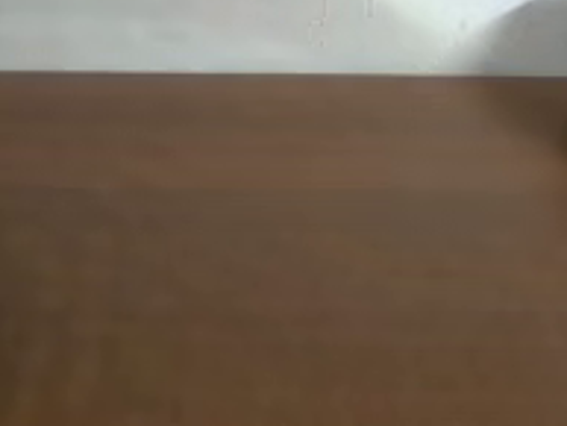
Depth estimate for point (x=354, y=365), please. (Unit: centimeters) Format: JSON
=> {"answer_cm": 38.6}
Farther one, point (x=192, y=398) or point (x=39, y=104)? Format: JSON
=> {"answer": "point (x=39, y=104)"}
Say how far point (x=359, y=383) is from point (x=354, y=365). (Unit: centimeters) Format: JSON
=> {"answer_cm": 1.0}
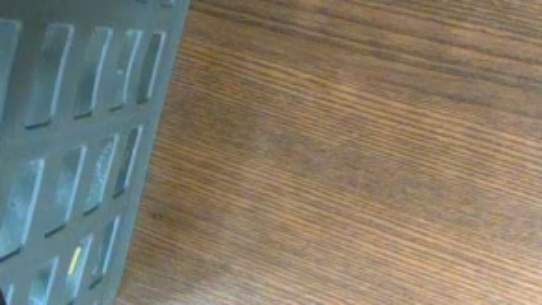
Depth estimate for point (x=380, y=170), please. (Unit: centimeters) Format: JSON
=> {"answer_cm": 25.8}
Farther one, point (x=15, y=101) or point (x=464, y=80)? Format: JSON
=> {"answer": "point (x=464, y=80)"}
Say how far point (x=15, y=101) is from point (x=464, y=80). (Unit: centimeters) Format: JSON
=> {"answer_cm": 17.0}
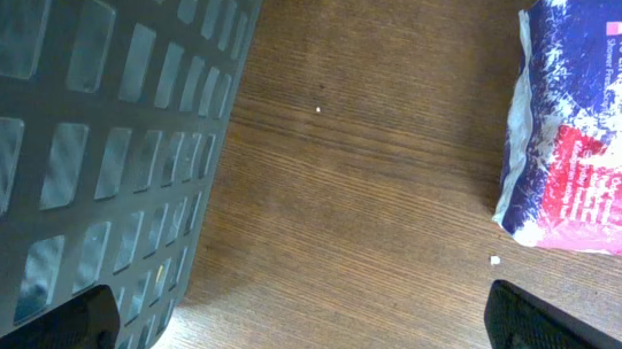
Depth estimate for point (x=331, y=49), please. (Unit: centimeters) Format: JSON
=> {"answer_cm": 26.1}
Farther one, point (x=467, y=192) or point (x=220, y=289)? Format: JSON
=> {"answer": "point (x=220, y=289)"}
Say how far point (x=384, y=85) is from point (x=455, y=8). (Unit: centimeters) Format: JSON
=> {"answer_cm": 6.7}
